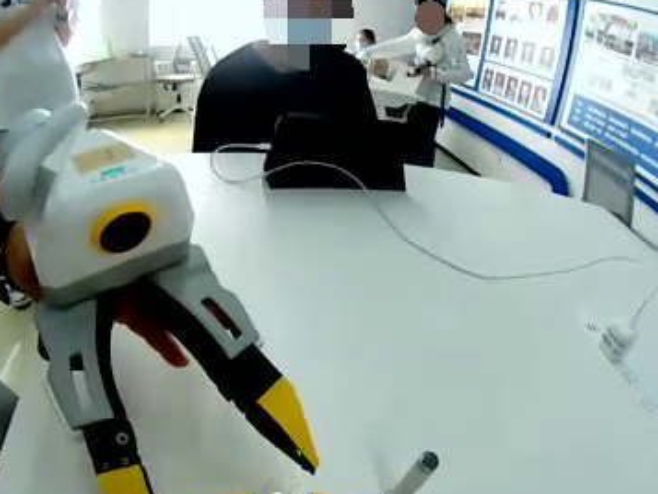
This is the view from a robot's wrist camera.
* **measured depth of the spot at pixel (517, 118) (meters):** 2.789
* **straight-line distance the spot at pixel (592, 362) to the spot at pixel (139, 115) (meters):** 4.699
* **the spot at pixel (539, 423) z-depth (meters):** 0.266
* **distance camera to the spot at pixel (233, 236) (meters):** 0.436
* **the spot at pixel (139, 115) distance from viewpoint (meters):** 3.979
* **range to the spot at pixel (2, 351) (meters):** 1.048
